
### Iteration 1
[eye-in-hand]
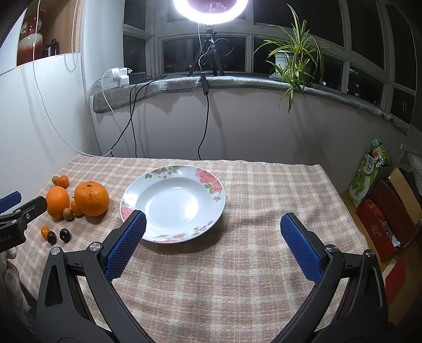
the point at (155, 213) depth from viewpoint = 255 mm
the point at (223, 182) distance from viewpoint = 334 mm
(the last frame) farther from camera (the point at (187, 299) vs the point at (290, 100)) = the point at (290, 100)
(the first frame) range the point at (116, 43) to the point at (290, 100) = 828 mm

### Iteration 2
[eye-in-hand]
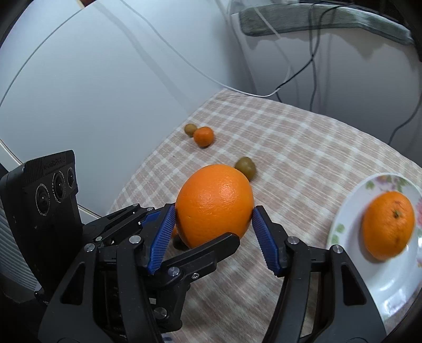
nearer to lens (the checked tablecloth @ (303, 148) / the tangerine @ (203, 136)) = the checked tablecloth
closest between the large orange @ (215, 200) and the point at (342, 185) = the large orange @ (215, 200)
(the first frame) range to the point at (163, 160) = 412 mm
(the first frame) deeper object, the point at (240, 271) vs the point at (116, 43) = the point at (116, 43)

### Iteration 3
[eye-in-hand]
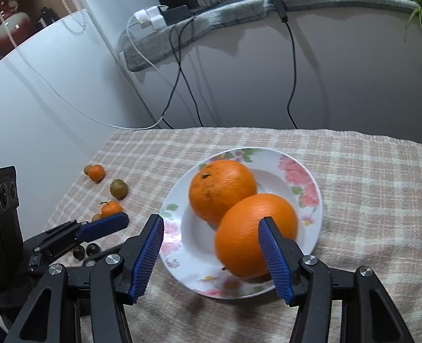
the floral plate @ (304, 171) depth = 199 mm
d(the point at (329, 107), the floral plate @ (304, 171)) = 270 mm
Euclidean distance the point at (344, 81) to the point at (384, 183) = 237 mm
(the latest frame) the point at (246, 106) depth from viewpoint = 474 mm
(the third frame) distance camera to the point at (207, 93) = 497 mm
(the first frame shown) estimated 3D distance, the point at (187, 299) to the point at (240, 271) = 77 mm
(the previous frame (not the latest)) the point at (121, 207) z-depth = 309 mm
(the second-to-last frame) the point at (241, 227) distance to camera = 112 mm
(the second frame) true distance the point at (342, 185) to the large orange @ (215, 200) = 178 mm
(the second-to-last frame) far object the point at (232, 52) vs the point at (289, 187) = the point at (232, 52)
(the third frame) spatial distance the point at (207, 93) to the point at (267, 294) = 465 mm
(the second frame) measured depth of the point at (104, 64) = 215 mm
